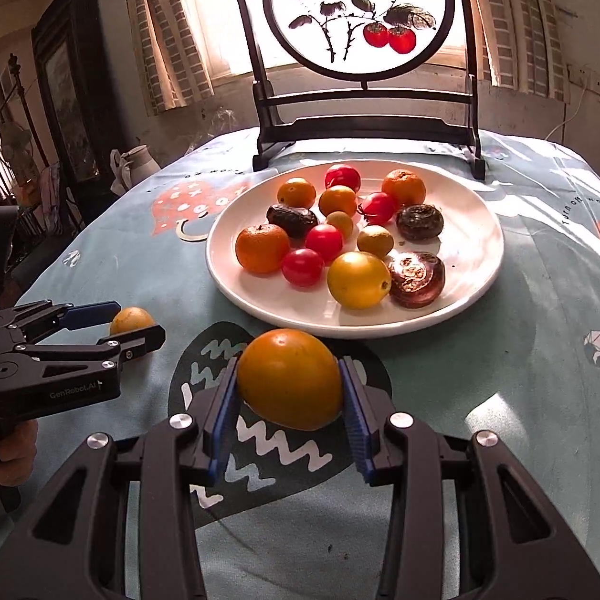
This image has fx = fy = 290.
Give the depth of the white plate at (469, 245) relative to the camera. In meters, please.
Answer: 0.217 m
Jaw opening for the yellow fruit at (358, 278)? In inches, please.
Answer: 1.5 in
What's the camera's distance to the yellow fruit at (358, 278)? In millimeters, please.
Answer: 173 mm
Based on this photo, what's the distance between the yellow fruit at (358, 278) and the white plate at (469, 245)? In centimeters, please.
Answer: 12.4 cm
